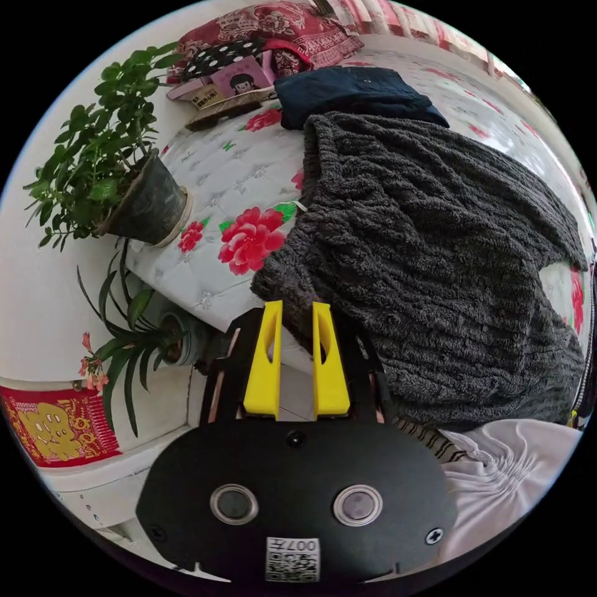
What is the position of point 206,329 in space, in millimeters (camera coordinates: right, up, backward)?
(-439, -118, -727)

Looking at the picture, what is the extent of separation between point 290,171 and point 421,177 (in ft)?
0.652

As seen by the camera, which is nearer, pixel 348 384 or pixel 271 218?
pixel 348 384

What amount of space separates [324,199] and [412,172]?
0.124m

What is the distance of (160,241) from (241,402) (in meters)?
0.394

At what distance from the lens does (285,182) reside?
9.47 inches

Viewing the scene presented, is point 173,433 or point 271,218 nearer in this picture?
point 271,218

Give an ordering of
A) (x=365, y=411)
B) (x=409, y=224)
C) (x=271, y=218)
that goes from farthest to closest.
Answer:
(x=271, y=218), (x=409, y=224), (x=365, y=411)

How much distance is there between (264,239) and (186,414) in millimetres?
1842

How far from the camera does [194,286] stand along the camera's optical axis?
26.4cm

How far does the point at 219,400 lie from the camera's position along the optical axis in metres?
0.061

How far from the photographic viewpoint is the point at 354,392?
66 millimetres

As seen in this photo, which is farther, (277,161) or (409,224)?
(277,161)

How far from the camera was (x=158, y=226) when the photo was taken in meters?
0.250

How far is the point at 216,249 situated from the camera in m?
0.260

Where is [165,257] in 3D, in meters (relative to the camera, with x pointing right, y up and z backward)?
(-0.297, 0.100, -0.303)

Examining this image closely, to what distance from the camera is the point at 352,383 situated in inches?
2.75

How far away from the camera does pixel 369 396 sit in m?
0.065

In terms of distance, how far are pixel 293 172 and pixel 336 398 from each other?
30.8 cm

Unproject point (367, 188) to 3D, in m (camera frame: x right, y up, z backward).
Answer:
(0.077, 0.133, -0.169)

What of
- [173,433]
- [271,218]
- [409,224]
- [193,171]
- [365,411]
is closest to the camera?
[365,411]

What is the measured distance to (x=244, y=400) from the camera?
6.2 cm

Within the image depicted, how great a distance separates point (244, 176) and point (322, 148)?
16.2 cm
